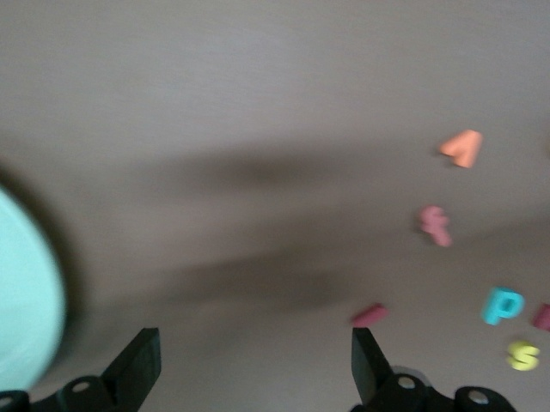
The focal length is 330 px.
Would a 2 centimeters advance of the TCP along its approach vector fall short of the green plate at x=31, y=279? yes
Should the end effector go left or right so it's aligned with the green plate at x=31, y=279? left
